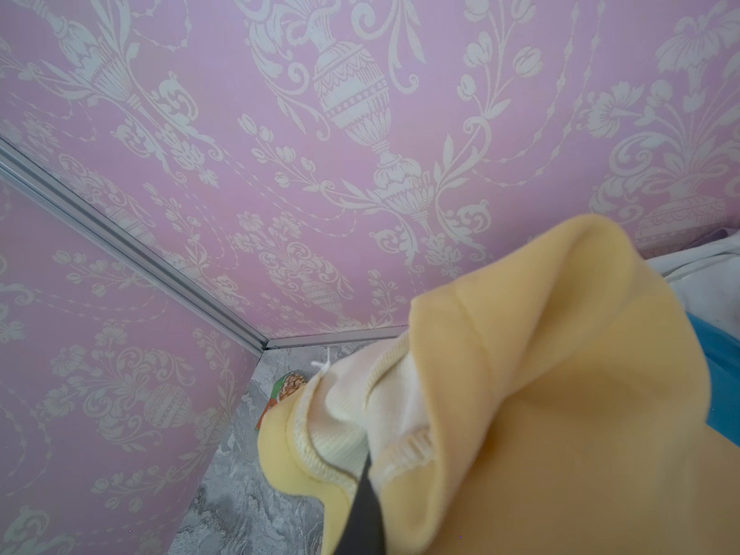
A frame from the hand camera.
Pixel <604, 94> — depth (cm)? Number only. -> 25.9
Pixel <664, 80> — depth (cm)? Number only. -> 24.0
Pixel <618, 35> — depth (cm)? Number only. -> 22.9
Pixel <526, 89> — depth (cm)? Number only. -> 27.5
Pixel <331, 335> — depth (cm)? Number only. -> 73.6
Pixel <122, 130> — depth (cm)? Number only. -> 46.0
